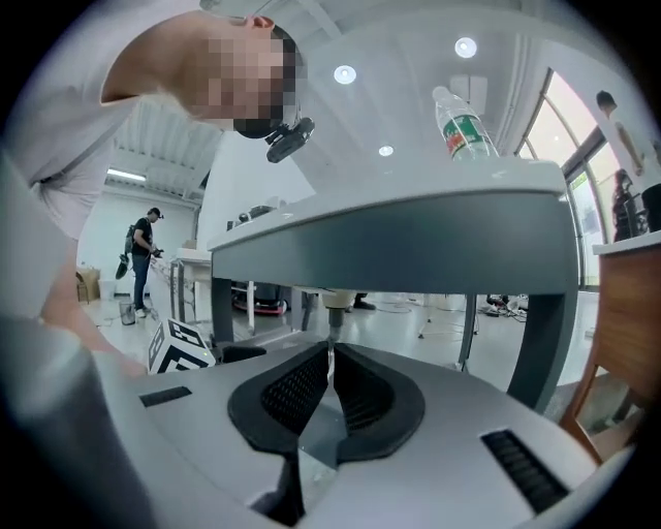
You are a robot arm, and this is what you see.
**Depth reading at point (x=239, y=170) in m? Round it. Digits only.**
1.5

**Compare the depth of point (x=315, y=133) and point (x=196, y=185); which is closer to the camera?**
point (x=196, y=185)

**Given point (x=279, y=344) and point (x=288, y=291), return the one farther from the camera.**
point (x=288, y=291)

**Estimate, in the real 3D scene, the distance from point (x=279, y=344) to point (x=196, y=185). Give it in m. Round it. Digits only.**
4.0

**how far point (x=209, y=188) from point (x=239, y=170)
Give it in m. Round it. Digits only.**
0.4

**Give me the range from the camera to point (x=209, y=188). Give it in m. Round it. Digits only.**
1.3

